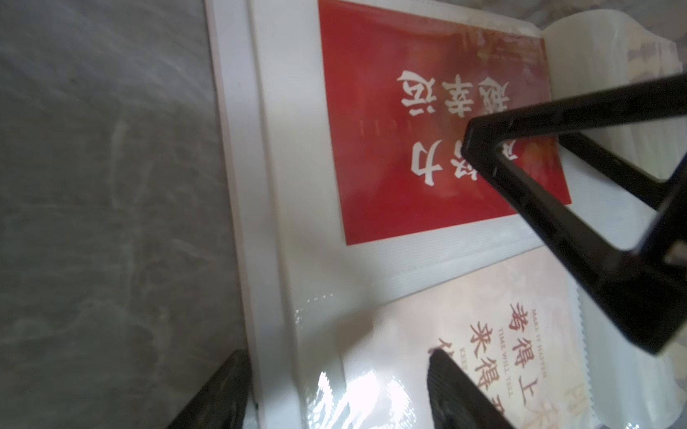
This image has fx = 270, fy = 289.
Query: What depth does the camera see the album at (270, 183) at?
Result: It's about 10.4 centimeters away.
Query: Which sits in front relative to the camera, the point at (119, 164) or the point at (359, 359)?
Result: The point at (119, 164) sits closer.
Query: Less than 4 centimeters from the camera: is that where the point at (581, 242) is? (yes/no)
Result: no
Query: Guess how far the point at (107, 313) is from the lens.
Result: Estimated at 8.4 centimeters.
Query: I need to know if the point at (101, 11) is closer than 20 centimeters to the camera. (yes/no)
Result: yes
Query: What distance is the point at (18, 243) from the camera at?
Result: Its depth is about 7.6 centimeters.
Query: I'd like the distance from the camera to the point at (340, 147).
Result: Roughly 10.9 centimeters.
